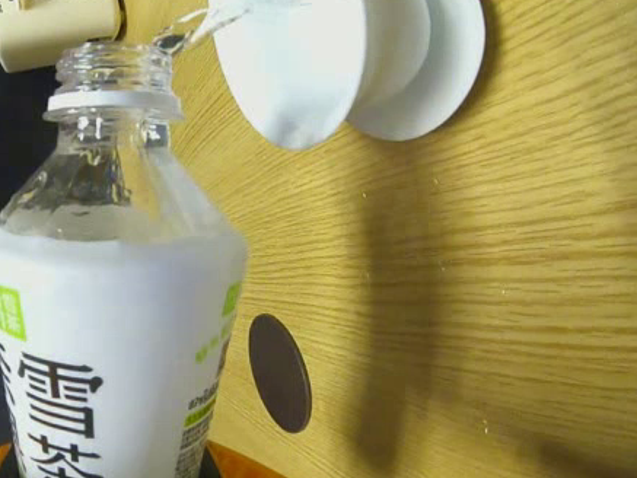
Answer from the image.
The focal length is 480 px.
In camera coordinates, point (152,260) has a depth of 7.4 centimetres.
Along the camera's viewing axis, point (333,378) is 26.6 centimetres out.
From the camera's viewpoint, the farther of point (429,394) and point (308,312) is point (308,312).
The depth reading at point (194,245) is 8.1 centimetres.
